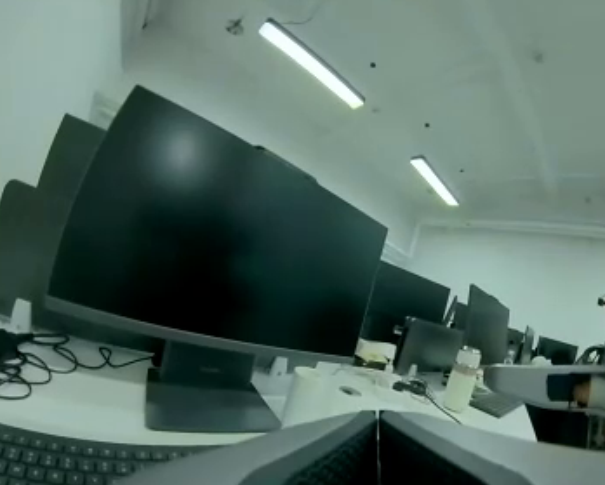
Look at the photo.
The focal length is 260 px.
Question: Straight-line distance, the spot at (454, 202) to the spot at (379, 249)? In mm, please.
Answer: Just about 3571 millimetres.

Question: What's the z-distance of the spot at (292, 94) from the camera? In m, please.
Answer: 3.572 metres.

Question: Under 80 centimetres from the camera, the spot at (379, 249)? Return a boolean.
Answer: True

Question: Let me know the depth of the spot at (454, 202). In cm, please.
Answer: Maybe 343.3 centimetres.

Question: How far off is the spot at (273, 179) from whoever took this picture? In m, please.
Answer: Around 0.449 metres.

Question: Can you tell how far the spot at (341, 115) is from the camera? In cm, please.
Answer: Estimated at 360.6 centimetres.

